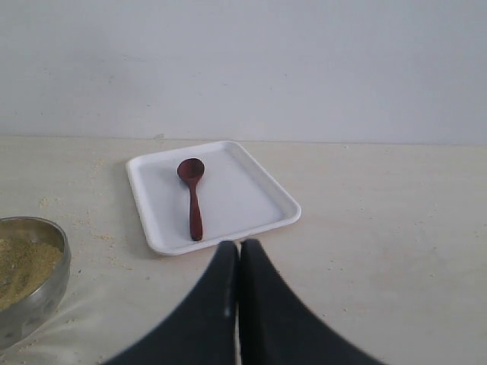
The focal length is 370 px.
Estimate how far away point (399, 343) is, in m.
0.326
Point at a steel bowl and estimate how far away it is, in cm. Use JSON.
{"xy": [20, 318], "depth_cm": 29.1}
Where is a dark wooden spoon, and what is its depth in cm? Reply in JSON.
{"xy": [192, 167], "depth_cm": 57.6}
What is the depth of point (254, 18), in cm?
58.9
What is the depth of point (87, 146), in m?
0.686
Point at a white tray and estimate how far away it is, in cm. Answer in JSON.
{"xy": [244, 203], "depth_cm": 51.5}
